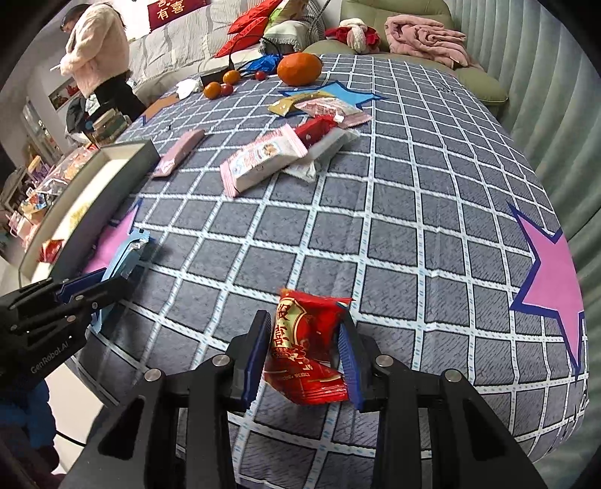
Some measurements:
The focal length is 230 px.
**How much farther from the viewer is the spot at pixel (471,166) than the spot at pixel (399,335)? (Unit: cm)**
Depth-wise, the spot at pixel (471,166) exceeds the spot at pixel (399,335) by 6.5 cm.

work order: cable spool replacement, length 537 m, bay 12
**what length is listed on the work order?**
537 m

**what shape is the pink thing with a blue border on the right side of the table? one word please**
star

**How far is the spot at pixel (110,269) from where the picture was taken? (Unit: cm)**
The camera depth at the spot at pixel (110,269) is 14.0 cm.

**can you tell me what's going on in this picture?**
a robot gripper is holding a snack packet over a table with a checked cloth, with more snacks and fruit further back and a person standing in the background.

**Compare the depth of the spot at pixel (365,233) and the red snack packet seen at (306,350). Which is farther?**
Of the spot at pixel (365,233) and the red snack packet seen at (306,350), the one sitting further away is the spot at pixel (365,233).

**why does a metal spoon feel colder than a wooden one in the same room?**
metal conducts heat away from your hand faster than wood does.

